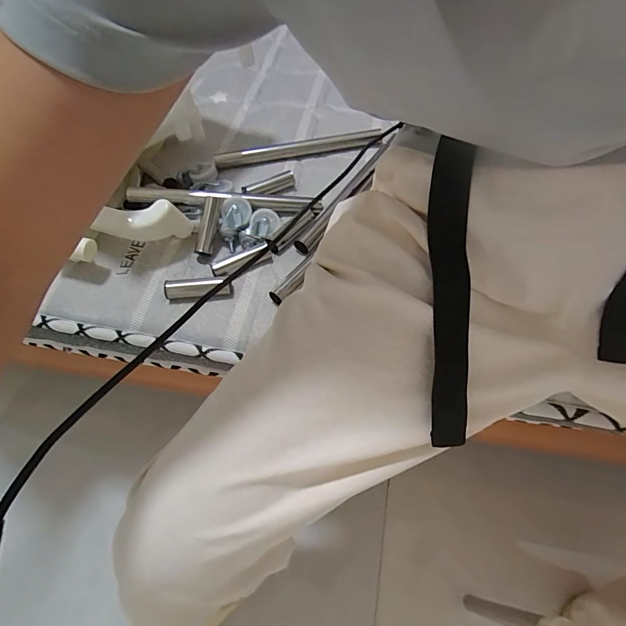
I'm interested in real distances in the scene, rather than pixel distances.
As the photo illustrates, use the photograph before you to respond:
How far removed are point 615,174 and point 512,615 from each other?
618mm

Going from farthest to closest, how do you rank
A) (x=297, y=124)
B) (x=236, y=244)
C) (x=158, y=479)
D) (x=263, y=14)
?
1. (x=297, y=124)
2. (x=236, y=244)
3. (x=158, y=479)
4. (x=263, y=14)

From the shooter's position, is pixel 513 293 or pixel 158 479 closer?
pixel 158 479

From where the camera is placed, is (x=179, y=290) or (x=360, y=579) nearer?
(x=179, y=290)

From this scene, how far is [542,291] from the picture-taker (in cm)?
33.3

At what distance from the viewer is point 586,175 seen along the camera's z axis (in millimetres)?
284

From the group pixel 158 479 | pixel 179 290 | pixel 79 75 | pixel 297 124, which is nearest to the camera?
pixel 79 75

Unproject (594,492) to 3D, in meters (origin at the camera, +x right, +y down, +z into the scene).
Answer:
(0.479, 0.306, 0.671)

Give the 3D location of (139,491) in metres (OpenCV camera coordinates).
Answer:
(-0.123, 0.127, 0.280)

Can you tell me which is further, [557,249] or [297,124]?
[297,124]

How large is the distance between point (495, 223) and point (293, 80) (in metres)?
0.555

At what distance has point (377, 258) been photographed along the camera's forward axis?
1.110 ft

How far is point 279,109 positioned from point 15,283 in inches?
24.02

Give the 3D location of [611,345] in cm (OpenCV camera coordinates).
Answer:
(26.5, 2.9, 34.9)

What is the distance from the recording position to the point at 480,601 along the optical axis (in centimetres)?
60.3

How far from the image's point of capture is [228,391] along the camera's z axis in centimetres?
29.9

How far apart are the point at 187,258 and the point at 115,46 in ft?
1.137

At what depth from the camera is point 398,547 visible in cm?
67.6

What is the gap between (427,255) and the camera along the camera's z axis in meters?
0.331

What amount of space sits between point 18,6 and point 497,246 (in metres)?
0.322

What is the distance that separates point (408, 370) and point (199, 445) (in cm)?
16.4

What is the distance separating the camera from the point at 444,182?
12.59 inches

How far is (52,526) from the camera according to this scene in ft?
2.189
